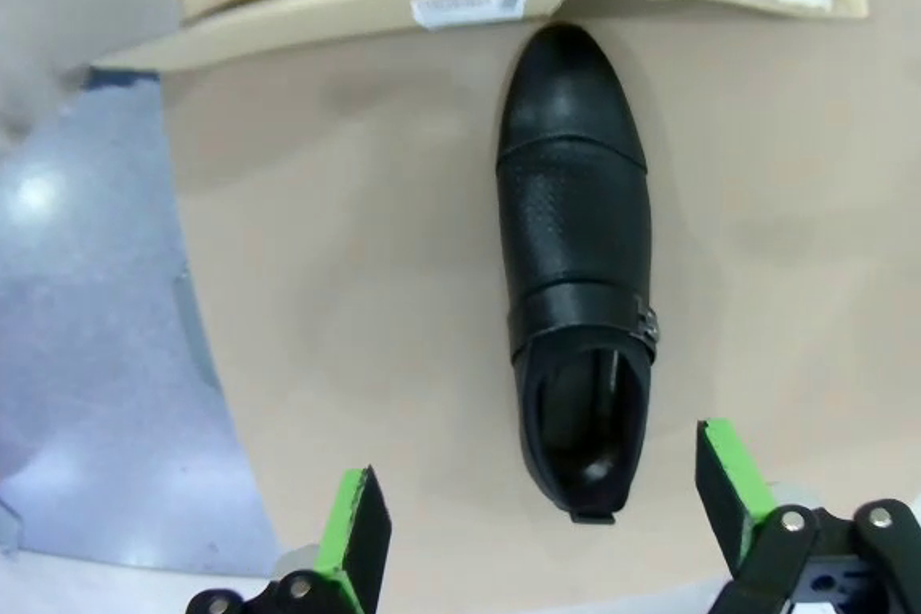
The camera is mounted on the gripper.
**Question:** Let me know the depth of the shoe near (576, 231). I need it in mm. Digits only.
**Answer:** 290

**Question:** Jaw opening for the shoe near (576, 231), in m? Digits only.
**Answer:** 0.078

